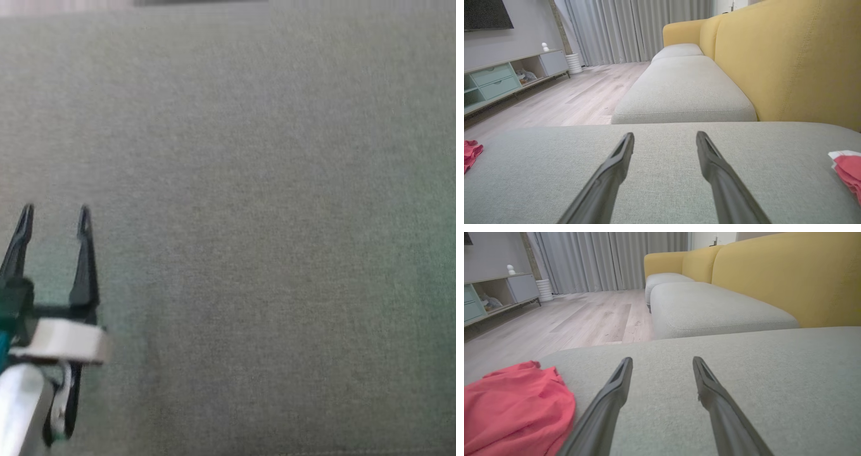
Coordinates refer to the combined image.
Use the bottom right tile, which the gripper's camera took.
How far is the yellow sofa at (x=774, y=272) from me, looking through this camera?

Approx. 0.748 m.

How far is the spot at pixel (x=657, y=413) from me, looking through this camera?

Approx. 0.190 m.

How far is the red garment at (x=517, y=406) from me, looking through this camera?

Approx. 0.166 m.

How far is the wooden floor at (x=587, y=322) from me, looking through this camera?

Approx. 1.624 m.

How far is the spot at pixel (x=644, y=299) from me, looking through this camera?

Approx. 2.430 m.

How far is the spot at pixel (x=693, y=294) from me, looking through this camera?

Approx. 0.874 m.

